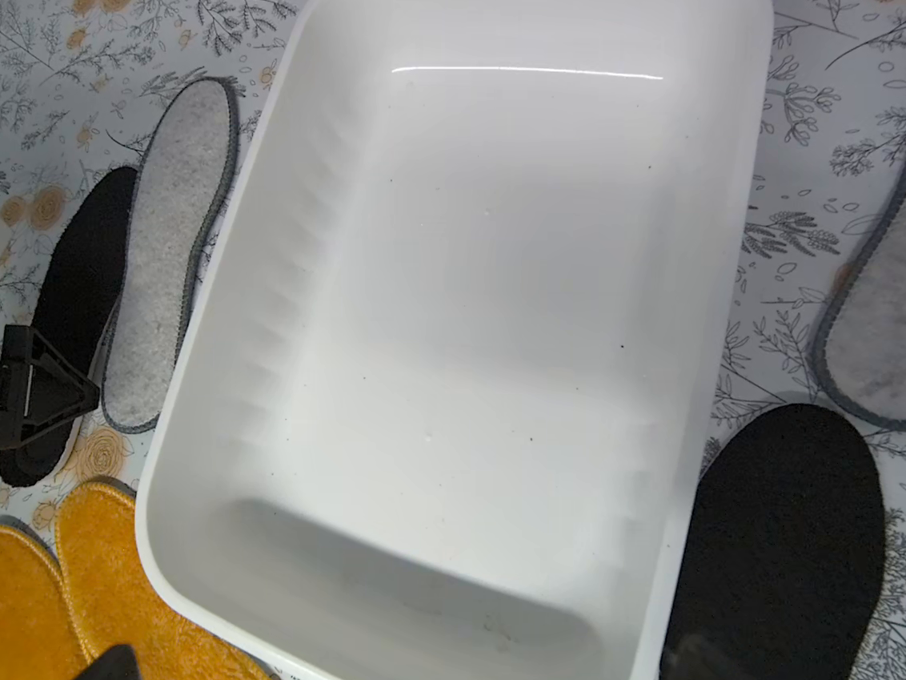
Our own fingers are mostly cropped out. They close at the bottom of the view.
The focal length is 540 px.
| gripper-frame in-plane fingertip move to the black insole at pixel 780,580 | right 17.0 centimetres / down 10.1 centimetres |
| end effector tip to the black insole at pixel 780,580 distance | 22.9 centimetres |
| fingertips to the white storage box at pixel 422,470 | 20.8 centimetres |
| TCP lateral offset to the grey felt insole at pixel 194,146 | left 16.4 centimetres |
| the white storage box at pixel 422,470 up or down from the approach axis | down |
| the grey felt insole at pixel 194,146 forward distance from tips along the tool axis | 38.4 centimetres |
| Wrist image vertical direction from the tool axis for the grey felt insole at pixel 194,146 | up |
